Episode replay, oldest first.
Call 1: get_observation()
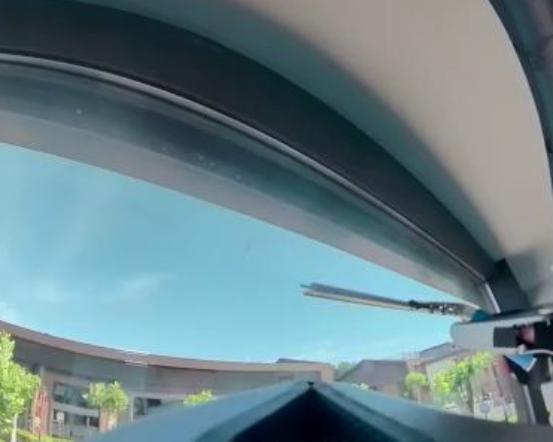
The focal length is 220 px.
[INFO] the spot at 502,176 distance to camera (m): 0.388
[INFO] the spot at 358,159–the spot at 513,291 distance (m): 0.895
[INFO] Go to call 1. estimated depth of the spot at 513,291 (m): 0.571
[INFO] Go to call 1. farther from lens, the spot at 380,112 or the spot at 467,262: spot at 467,262
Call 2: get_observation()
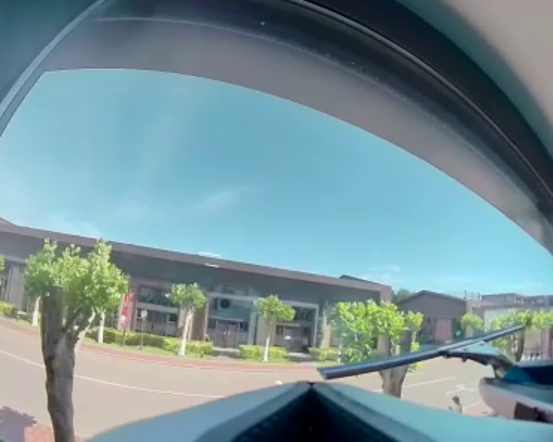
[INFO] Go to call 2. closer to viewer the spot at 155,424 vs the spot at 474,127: spot at 155,424
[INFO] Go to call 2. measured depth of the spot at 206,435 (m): 0.048
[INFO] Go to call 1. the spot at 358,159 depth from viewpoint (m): 0.380
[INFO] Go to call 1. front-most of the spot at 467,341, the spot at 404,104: spot at 467,341
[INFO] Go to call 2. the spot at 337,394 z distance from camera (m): 0.072
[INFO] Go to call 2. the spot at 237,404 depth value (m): 0.067
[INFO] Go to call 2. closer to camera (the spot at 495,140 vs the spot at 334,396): spot at 334,396
